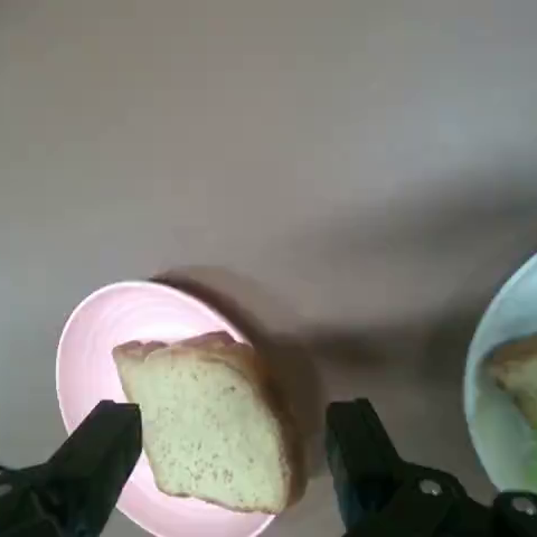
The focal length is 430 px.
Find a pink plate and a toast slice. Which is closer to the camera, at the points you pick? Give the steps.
Pink plate: pixel (122, 312), depth ≈ 30.8 cm
Toast slice: pixel (222, 442), depth ≈ 25.4 cm
Depths: 25.4 < 30.8
Answer: toast slice
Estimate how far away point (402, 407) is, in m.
0.248
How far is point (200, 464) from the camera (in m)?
0.274
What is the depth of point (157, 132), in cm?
28.4
